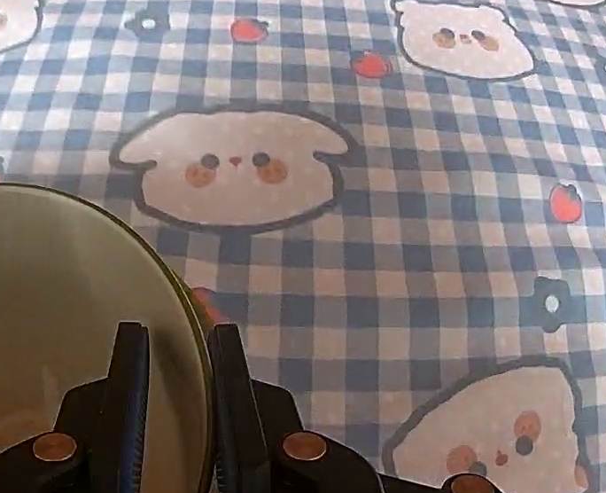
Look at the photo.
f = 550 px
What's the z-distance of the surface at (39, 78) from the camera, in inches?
About 11.4 inches from the camera.
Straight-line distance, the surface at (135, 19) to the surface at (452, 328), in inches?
I get 10.4 inches.
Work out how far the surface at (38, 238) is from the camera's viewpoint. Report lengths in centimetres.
Roughly 12.4 centimetres from the viewpoint.
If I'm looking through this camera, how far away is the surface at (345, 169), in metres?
Its depth is about 0.284 metres.
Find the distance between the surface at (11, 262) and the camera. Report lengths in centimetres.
I'd say 12.6 centimetres.
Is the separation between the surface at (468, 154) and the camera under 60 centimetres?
Yes
